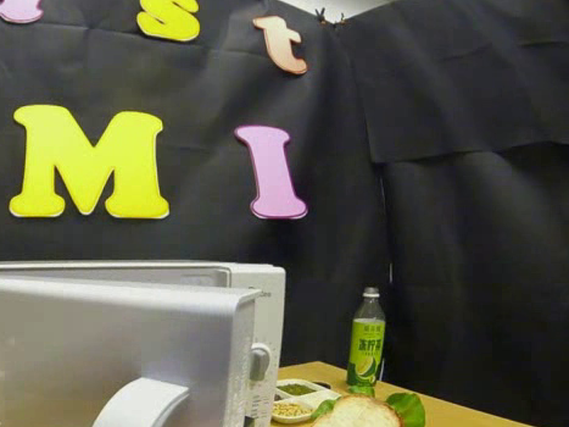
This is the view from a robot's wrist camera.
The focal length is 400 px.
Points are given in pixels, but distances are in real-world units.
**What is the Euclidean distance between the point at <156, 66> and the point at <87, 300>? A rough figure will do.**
0.92 m

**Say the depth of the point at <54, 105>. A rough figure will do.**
0.70 m

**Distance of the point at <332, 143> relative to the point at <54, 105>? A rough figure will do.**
0.78 m

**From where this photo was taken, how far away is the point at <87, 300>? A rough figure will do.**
0.12 m

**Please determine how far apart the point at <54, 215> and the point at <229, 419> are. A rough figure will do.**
0.69 m

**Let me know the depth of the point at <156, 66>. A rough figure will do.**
0.89 m

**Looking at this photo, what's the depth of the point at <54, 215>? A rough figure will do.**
0.65 m

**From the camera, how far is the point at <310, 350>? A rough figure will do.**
0.99 m

